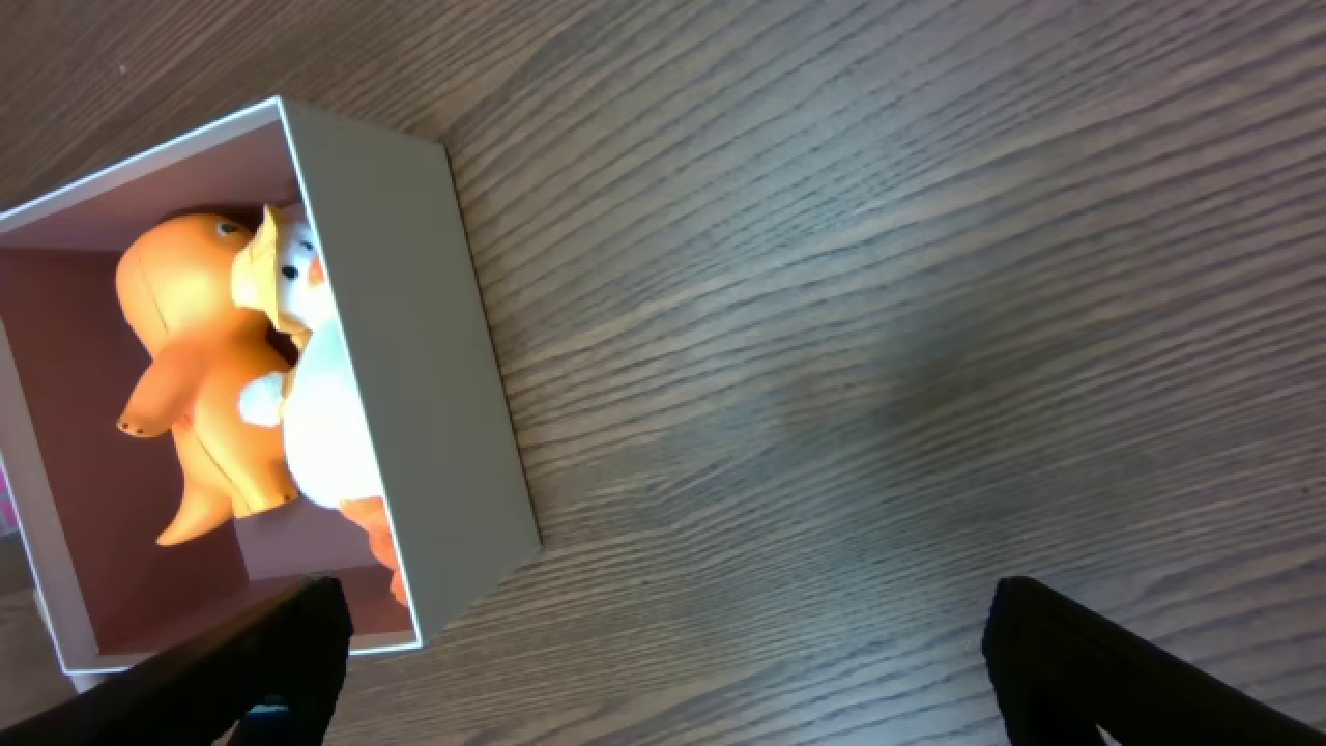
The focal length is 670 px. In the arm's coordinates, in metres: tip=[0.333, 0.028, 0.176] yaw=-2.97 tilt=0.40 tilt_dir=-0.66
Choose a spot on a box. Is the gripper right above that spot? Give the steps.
Box: at (135, 593)
Going straight down, the gripper lands at: (785, 397)
Error right in the picture ≈ -0.284 m
Error up in the picture ≈ -0.097 m
Picture right, in the arm's axes = (cos(yaw), sin(yaw)) = (cos(-2.97), sin(-2.97)) = (-0.985, -0.171)
Picture up, in the arm's axes = (-sin(yaw), cos(yaw)) = (0.171, -0.985)
Move = error right * picture right + error up * picture up = -0.284 * (-0.985, -0.171) + (-0.097) * (0.171, -0.985) = (0.263, 0.144) m
New position = tip + move = (0.333, 0.028) + (0.263, 0.144) = (0.596, 0.172) m
Length of the move = sqrt(0.263^2 + 0.144^2) = 0.300 m
Lined up (within 0.02 m)? 0.300 >= 0.02, so no
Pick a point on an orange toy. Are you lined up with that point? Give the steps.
Orange toy: at (204, 334)
Going straight down, the gripper lands at: (785, 397)
Error right in the picture ≈ -0.245 m
Error up in the picture ≈ 0.022 m
Picture right, in the arm's axes = (cos(yaw), sin(yaw)) = (cos(-2.97), sin(-2.97)) = (-0.985, -0.171)
Picture up, in the arm's axes = (-sin(yaw), cos(yaw)) = (0.171, -0.985)
Move = error right * picture right + error up * picture up = -0.245 * (-0.985, -0.171) + 0.022 * (0.171, -0.985) = (0.245, 0.020) m
New position = tip + move = (0.333, 0.028) + (0.245, 0.020) = (0.578, 0.048) m
Length of the move = sqrt(0.245^2 + 0.020^2) = 0.246 m
Lined up (within 0.02 m)? 0.246 >= 0.02, so no
